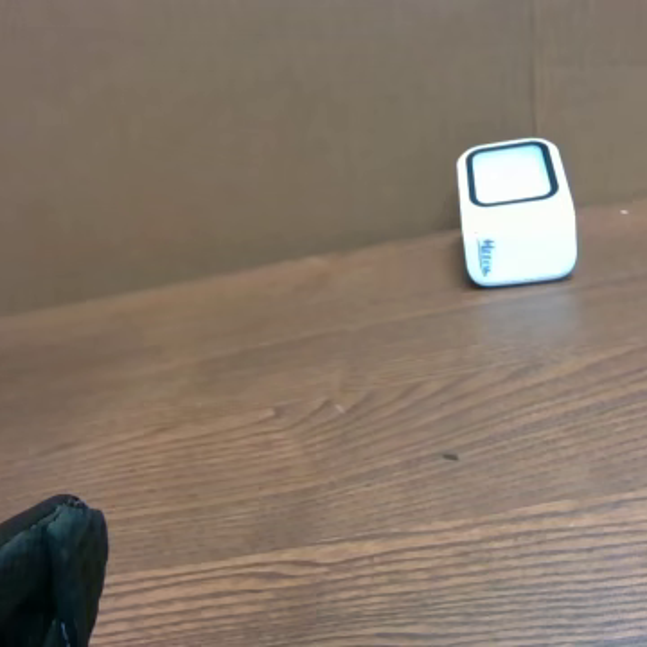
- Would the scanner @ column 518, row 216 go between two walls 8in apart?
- Yes
